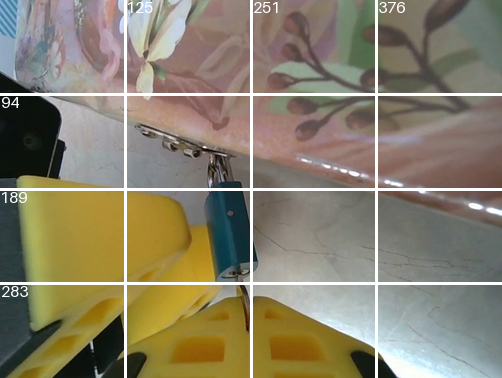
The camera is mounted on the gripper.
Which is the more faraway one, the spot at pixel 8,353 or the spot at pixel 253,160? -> The spot at pixel 253,160 sits farther back.
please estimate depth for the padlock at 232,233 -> I'd estimate 88 millimeters.
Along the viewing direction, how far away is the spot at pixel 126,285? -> I'd say 76 millimeters.
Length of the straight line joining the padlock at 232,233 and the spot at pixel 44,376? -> Looks like 59 millimeters.
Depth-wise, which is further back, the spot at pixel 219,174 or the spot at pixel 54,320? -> That's the spot at pixel 219,174.
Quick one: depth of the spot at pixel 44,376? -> 78 millimeters from the camera.
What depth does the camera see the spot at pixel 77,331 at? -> 74 millimeters, roughly.
